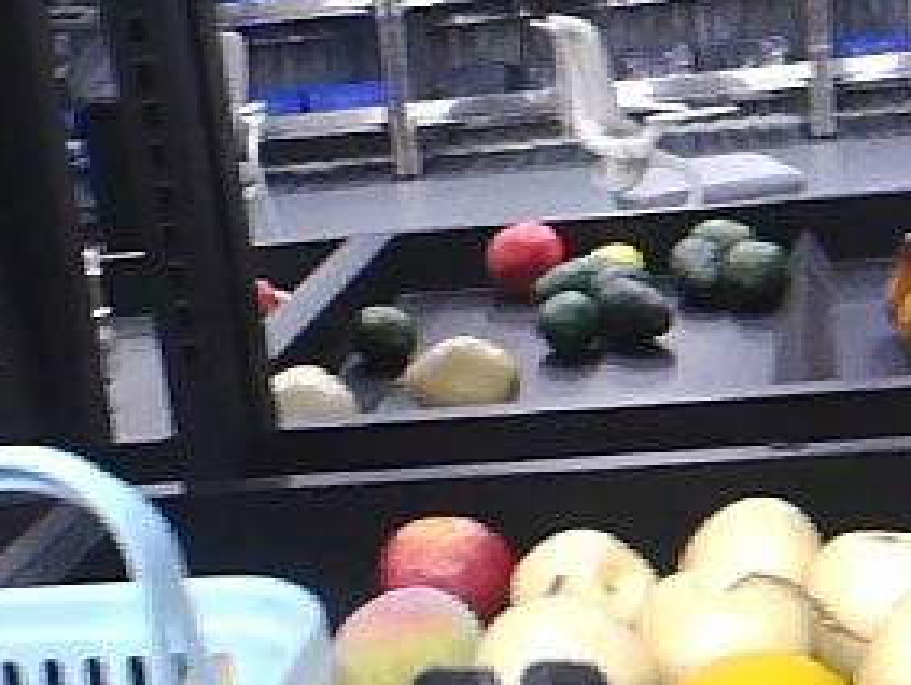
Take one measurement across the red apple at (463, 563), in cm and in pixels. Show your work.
Real span ≈ 6.8 cm
Edges: (387, 542), (508, 576)
Span in the image = √((508 − 387)² + (576 − 542)²) = 126 px
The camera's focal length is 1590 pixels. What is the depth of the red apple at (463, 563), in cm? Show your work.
Distance from the camera = focal length × real span ÷ span in the image = 1590 × 6.8 ÷ 126 = 85.8 cm
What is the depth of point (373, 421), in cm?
106.0
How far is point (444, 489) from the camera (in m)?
0.954
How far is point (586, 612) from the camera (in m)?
0.730
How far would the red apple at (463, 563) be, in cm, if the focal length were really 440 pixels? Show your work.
Distance from the camera = focal length × real span ÷ span in the image = 440 × 6.8 ÷ 126 = 23.7 cm
